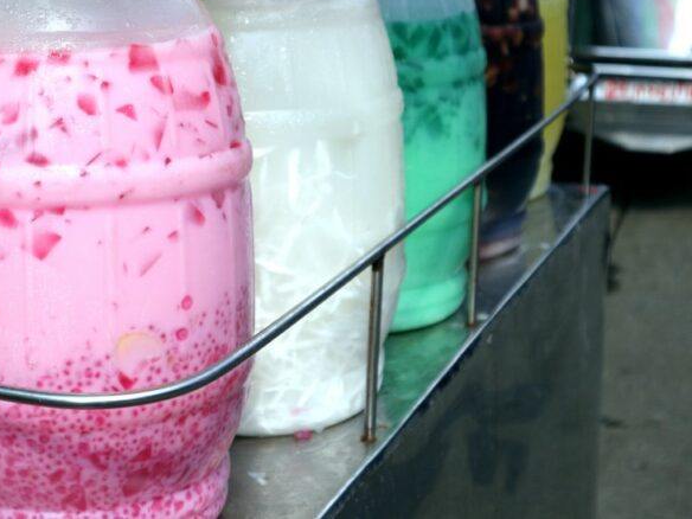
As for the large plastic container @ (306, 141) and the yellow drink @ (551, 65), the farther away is the yellow drink.
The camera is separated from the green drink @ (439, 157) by 168 centimetres.
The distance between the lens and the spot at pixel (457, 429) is 163 centimetres.
